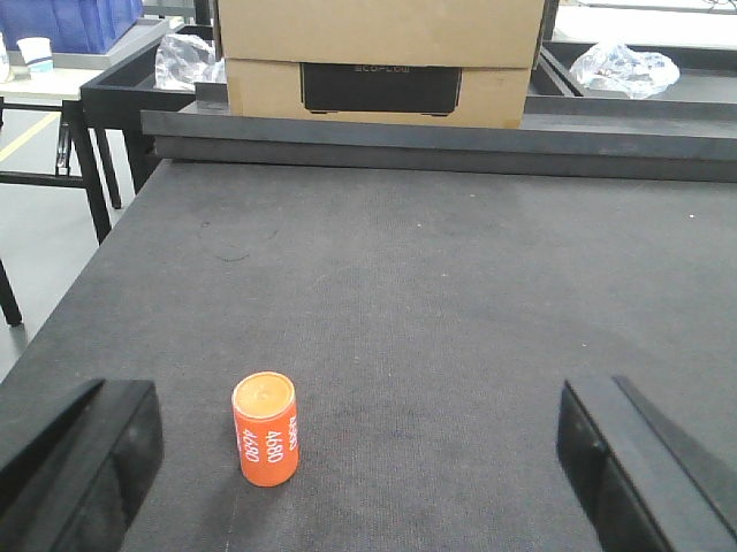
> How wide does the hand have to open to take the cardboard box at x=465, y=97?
85 mm.
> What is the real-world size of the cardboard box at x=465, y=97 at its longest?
455 mm.
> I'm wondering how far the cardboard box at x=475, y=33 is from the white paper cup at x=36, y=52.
1065 mm.
